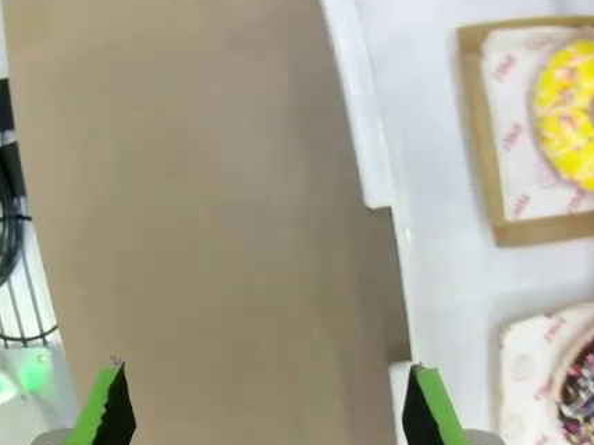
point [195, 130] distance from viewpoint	32.9 cm
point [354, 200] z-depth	32.3 cm
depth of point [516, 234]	29.9 cm
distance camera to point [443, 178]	30.9 cm
